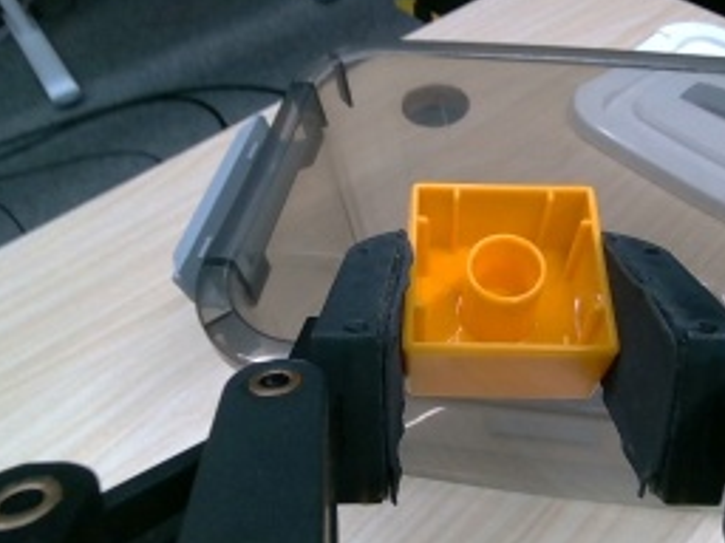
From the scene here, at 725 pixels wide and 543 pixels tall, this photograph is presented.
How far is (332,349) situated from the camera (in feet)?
0.249

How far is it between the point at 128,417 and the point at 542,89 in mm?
252

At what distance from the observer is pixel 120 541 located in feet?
0.218

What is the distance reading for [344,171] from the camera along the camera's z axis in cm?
29.1

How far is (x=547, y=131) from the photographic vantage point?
10.76 inches

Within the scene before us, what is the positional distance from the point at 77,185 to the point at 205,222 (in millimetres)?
1308

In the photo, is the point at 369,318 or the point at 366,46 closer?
the point at 369,318

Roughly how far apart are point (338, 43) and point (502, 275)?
1.644 metres

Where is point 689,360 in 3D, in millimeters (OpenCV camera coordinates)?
(38, 11, 68)

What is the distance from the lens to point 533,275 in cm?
10.3

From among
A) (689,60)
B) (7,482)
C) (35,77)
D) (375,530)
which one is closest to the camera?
(7,482)

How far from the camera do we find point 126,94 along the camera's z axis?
159.6cm

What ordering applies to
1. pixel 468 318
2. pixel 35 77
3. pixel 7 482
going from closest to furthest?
pixel 7 482 → pixel 468 318 → pixel 35 77

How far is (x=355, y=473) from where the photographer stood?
79 mm

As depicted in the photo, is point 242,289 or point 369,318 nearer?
point 369,318

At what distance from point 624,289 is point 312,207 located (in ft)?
0.634

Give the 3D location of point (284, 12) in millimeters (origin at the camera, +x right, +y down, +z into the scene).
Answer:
(-215, -731, 1759)

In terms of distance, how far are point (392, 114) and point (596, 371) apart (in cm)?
21.2

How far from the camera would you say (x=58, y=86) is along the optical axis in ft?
5.185

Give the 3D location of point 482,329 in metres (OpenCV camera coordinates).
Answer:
(0.021, 0.010, 0.103)

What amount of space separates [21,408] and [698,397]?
0.341m

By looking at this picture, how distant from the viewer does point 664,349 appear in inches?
2.81

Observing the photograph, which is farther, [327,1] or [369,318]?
[327,1]
